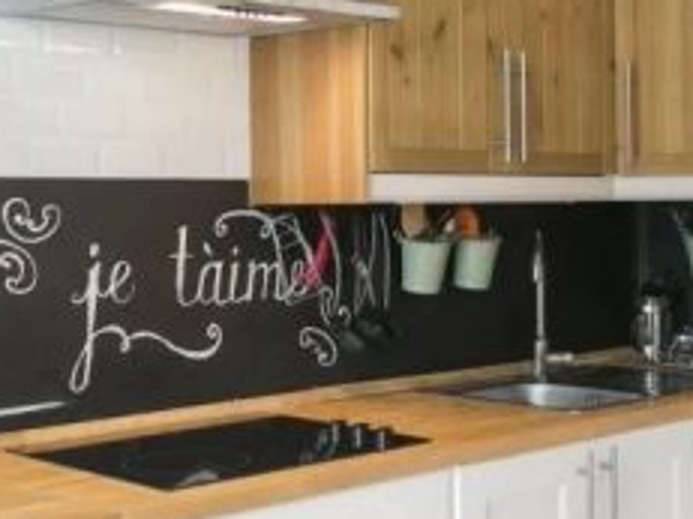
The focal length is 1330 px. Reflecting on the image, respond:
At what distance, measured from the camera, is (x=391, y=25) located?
8.85 feet

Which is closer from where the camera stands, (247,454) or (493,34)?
(247,454)

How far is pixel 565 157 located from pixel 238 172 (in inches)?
30.8

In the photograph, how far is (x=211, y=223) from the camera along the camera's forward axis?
111 inches

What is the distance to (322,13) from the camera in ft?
8.09

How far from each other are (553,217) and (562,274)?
0.16 m

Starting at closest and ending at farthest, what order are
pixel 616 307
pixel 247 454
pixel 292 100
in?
pixel 247 454 < pixel 292 100 < pixel 616 307

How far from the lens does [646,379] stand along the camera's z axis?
3.25 meters

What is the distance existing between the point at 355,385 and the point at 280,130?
63cm

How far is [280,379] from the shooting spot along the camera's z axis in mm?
2939

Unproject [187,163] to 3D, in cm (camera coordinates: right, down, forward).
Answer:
(-33, -20, 278)

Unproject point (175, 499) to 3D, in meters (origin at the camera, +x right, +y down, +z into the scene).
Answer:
(-0.26, 0.36, 2.04)

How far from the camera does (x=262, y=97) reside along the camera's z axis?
287 centimetres

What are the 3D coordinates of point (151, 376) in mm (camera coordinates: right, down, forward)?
(-390, 234, 2722)

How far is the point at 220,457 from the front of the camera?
7.71 feet

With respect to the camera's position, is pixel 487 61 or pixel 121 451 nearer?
pixel 121 451

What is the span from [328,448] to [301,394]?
576 millimetres

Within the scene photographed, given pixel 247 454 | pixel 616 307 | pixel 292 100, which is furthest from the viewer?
pixel 616 307

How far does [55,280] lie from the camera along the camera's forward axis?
2.56 m

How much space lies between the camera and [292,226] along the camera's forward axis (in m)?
2.96

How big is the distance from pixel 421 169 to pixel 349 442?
624 mm

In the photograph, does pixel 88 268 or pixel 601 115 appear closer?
pixel 88 268

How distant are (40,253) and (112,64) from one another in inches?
16.0
